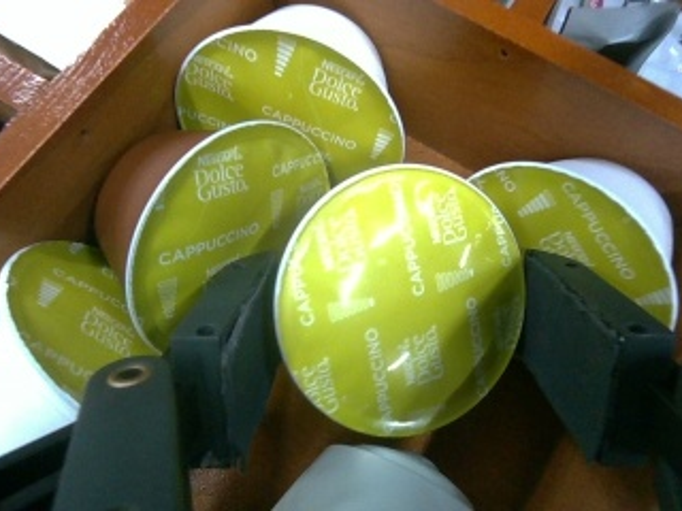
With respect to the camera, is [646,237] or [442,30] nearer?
[646,237]

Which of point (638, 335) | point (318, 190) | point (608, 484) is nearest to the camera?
point (638, 335)

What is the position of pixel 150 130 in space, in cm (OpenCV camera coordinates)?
(-4.1, -2.7, 10.2)

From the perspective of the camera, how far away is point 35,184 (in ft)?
0.27

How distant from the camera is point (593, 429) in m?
0.07

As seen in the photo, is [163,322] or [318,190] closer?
[163,322]

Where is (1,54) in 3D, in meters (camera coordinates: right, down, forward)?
(-0.062, -0.037, 0.086)

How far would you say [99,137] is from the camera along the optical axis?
0.298 ft

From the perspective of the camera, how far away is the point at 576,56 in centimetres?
9.3

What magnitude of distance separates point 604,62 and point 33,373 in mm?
117

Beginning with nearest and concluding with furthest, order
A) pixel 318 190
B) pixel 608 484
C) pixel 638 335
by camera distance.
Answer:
pixel 638 335, pixel 608 484, pixel 318 190

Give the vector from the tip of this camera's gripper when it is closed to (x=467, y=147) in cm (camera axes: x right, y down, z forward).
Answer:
(2.2, -3.7, 1.4)

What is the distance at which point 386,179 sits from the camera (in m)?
0.08

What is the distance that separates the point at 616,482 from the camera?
7.6cm

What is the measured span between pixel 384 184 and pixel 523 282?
0.106ft

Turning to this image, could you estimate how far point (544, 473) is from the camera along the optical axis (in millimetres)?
111

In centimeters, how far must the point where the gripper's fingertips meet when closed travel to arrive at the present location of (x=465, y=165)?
4.6

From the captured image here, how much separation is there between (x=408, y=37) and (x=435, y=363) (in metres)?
0.07

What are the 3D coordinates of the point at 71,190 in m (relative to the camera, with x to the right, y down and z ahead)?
(-0.052, -0.013, 0.091)

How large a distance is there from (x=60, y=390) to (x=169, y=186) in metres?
0.04

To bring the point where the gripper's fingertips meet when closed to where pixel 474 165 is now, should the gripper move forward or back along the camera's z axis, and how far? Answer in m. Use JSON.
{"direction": "forward", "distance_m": 0.018}

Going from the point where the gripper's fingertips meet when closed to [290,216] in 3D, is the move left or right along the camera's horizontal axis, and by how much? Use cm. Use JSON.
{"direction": "left", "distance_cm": 2.4}

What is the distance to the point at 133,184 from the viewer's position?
0.292 feet

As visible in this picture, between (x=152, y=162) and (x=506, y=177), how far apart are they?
69 millimetres

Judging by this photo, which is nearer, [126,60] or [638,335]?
[638,335]

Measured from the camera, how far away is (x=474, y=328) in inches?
3.32

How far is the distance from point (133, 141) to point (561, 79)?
91mm
